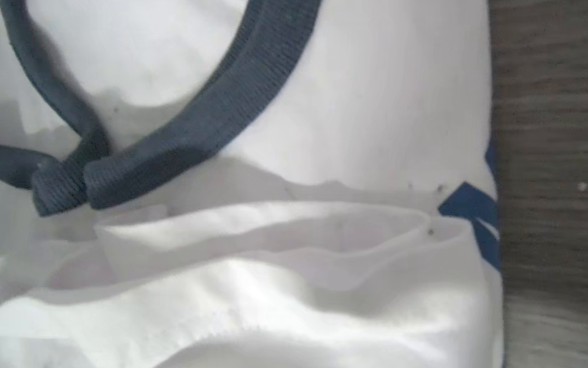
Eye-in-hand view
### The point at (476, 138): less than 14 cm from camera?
Yes.

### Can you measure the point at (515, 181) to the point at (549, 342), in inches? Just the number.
1.6

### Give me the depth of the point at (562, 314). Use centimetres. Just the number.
10.3

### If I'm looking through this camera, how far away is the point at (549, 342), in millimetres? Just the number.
106

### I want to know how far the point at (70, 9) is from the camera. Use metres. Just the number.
0.175

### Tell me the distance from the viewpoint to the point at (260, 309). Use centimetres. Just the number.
13.2

